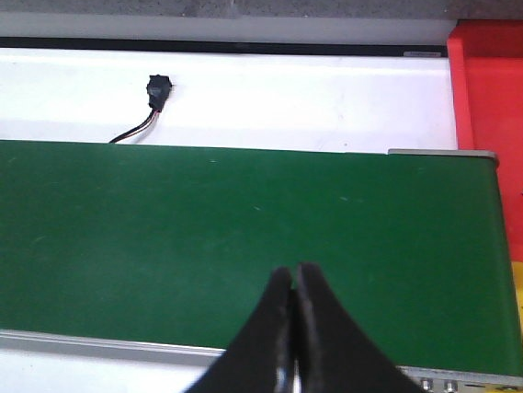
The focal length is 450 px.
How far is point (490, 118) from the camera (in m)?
0.423
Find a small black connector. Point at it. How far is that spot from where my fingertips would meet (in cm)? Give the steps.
Where the fingertips would meet: at (302, 302), depth ≈ 11.7 cm
Small black connector: at (160, 85), depth ≈ 47.1 cm
Forward = object depth - fingertip depth = 47.1 - 11.7 = 35.4 cm
Right of the fingertips ≈ -13.8 cm
Down from the fingertips ≈ -12.8 cm
Total distance = √(forward² + right² + down²) = √(35.4² + (-13.8)² + (-12.8)²) = 40.1 cm
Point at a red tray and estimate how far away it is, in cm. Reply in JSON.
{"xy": [519, 73], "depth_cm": 44.9}
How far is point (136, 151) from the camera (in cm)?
35.5
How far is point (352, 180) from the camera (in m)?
0.326
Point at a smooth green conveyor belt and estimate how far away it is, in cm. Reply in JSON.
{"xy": [131, 243], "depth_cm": 31.5}
